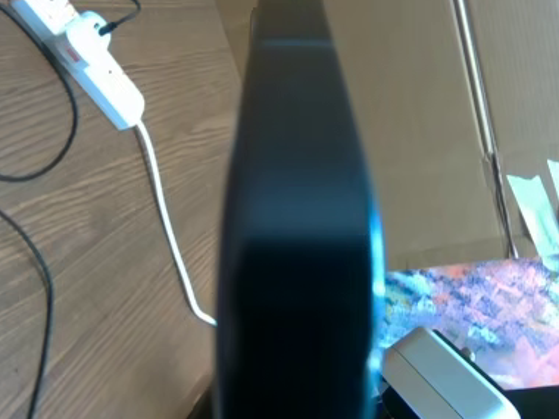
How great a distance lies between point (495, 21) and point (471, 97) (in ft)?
0.432

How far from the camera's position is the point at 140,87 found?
2.323 ft

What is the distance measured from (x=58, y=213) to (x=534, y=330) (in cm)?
96.1

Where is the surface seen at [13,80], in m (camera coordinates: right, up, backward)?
(-0.293, 0.143, -0.513)

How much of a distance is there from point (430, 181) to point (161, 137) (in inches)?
21.26

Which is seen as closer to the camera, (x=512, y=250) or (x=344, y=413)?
(x=344, y=413)

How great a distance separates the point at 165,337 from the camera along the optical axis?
2.150 ft

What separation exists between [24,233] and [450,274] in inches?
33.32

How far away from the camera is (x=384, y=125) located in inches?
37.66

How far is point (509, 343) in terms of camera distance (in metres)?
1.051

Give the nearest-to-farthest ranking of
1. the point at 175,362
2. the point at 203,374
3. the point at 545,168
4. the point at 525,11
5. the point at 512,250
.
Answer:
the point at 175,362, the point at 203,374, the point at 525,11, the point at 545,168, the point at 512,250

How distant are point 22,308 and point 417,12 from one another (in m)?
0.790

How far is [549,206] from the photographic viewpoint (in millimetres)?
920

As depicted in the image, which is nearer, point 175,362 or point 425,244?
point 175,362

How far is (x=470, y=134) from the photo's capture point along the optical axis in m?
0.918

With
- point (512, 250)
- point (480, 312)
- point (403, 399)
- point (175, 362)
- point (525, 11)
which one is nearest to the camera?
point (403, 399)

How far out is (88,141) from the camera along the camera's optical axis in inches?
23.39

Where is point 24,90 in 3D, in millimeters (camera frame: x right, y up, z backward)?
(-287, 134, -523)

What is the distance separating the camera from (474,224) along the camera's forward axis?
0.973 metres

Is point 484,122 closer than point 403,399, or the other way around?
point 403,399

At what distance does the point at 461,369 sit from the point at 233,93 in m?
0.877

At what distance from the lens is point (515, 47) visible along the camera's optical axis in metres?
0.847

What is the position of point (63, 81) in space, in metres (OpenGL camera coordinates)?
(-0.265, 0.157, -0.575)
